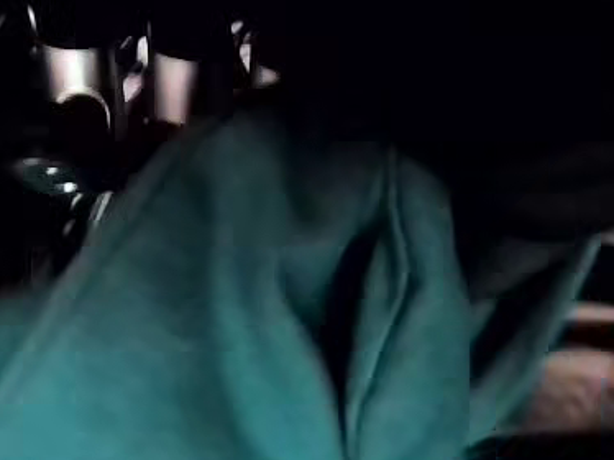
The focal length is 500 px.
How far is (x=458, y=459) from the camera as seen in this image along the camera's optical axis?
76 mm

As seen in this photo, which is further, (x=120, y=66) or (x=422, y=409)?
(x=120, y=66)

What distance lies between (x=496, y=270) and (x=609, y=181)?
0.030m

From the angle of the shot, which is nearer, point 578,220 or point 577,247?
point 578,220

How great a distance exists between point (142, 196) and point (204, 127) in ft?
0.056

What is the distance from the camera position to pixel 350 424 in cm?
7.1

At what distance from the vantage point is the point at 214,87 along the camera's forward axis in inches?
3.62

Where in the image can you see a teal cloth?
(204,418)

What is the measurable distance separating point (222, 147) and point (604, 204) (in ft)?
0.214

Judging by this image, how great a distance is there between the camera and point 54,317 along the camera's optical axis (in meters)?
0.074

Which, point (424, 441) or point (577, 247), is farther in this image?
point (577, 247)

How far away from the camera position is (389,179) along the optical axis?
0.265 ft

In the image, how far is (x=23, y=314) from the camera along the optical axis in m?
0.078

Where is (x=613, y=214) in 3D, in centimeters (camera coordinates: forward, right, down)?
(8.7, 5.2, -0.3)

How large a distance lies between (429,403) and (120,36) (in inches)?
3.18

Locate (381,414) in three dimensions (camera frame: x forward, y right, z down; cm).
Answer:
(7.1, 1.0, 2.6)

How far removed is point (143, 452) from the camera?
6.9cm

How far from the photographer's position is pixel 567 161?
0.262 ft
